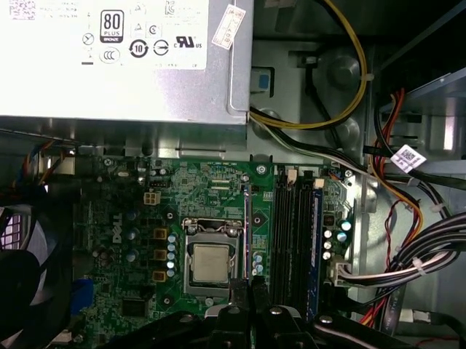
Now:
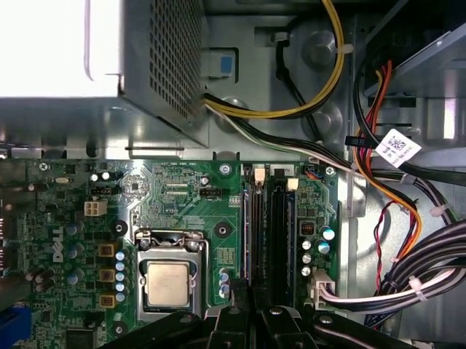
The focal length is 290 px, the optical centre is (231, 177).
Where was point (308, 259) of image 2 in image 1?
[328, 246]
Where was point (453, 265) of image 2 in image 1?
[447, 249]
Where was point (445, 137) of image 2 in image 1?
[445, 148]
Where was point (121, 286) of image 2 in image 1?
[172, 264]
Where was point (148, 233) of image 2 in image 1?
[195, 220]
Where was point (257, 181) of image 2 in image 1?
[289, 180]
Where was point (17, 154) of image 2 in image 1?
[83, 150]
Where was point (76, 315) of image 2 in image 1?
[130, 288]
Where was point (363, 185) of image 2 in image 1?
[375, 186]
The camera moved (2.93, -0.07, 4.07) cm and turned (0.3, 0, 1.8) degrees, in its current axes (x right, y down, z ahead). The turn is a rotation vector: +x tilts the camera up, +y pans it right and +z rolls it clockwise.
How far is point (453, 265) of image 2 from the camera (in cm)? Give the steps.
Match in image 1: (447, 249)
Lens distortion: small
Corrected for the turn = (447, 249) rotated by (-0.3, 0, -1.8) degrees = (449, 244)
Parallax in y = 244 − 265 = -21 px
Pixels from centre = 244 − 177 = 67 px
Depth = (focal length × move down − pixels from centre × move ahead) ÷ parallax = (290 × (-0.07) − 67 × 4.07) ÷ (-21) = (-20.3 − 272.69) ÷ (-21) = -292.99 ÷ (-21) = 14.0 cm
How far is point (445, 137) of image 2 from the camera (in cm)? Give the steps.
Match in image 1: (445, 148)
Lens distortion: small
Corrected for the turn = (445, 148) rotated by (-0.3, 0, -1.8) degrees = (444, 143)
Parallax in y = 143 − 137 = 6 px, too small to triangulate
Estimated depth ≈ 20.1 cm
